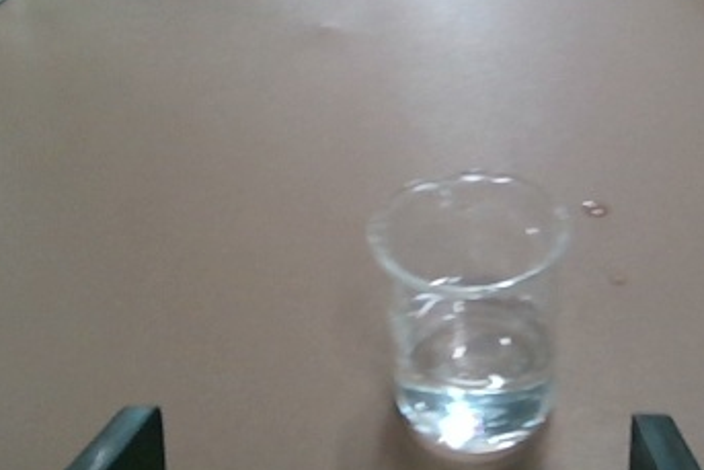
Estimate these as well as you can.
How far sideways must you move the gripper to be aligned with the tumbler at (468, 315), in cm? Right 1.4 centimeters
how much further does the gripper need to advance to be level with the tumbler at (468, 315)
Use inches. Approximately 1.6 inches
